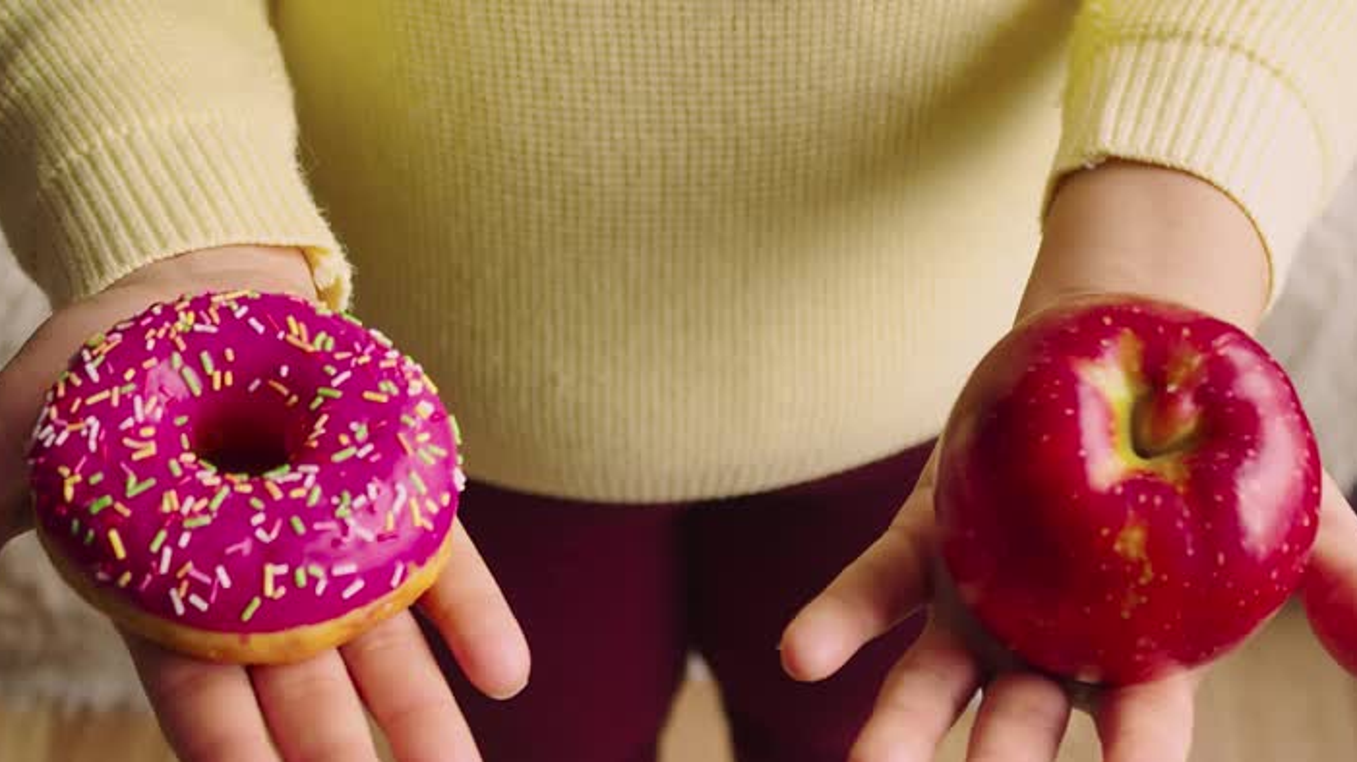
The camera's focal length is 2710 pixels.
<question>Estimate the distance that separates the red apple at (1127,490) and the pink frosted donut at (246,476).</question>
<answer>7.2 inches</answer>
<question>Is the pink frosted donut more distant from the camera than 38 inches? (yes/no)</question>
<answer>No</answer>
<question>Can you estimate how far the spot at pixel (895,275) is from the spot at pixel (144,186)?</question>
<answer>6.4 inches</answer>
